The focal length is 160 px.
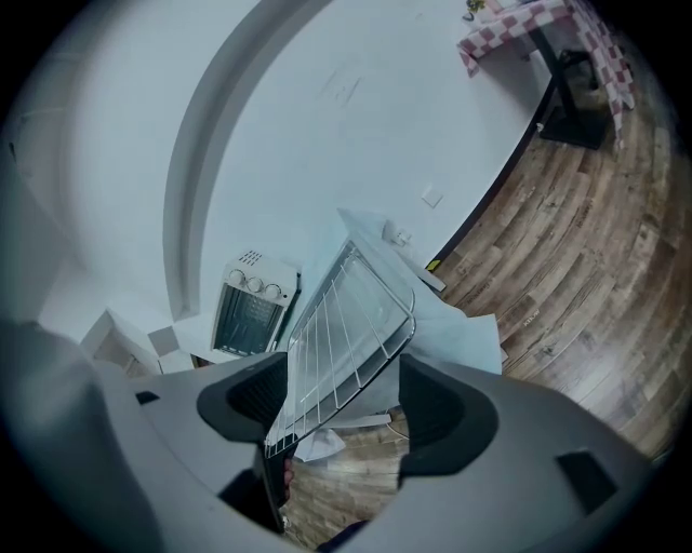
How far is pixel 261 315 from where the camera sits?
81.0cm

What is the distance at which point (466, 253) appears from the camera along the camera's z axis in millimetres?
791

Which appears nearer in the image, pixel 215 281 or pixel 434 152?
pixel 434 152

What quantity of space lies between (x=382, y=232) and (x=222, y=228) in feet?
2.590

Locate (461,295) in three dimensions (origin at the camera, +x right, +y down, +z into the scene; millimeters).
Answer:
(620, 117, 744)

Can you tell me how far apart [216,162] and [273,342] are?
81.6 cm

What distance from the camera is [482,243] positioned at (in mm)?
718

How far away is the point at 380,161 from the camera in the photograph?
60.6 cm

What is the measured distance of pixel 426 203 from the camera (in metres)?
0.715

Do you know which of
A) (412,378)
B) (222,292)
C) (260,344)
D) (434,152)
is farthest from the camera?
(260,344)

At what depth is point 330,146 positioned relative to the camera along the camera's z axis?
1.844 ft

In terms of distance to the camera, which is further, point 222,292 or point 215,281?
point 215,281

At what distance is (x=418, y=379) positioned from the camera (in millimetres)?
64

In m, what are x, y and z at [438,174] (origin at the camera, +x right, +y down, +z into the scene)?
(0.452, -0.465, 0.639)

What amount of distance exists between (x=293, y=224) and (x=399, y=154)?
0.563 metres

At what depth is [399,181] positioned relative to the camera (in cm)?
65.7

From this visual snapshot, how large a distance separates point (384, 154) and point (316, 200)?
0.352 m

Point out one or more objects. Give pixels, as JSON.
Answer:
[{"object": "rack", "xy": [346, 324]}]
